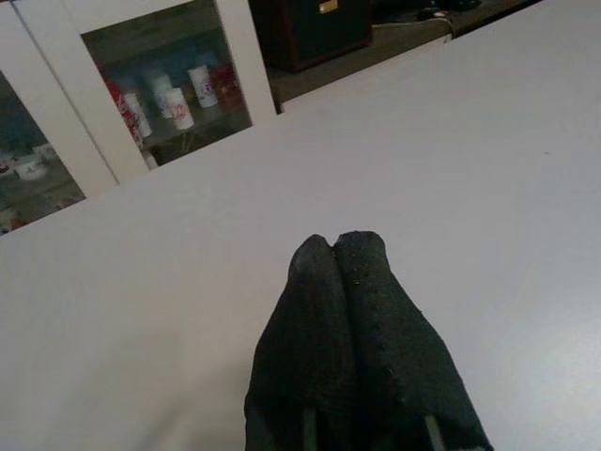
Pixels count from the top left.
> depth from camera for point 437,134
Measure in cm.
29.7 centimetres
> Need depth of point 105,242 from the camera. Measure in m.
0.270 metres
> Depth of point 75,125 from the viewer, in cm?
65.5 centimetres
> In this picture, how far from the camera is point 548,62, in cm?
36.5 centimetres
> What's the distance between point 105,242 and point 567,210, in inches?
11.4 inches
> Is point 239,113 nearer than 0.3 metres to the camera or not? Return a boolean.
false
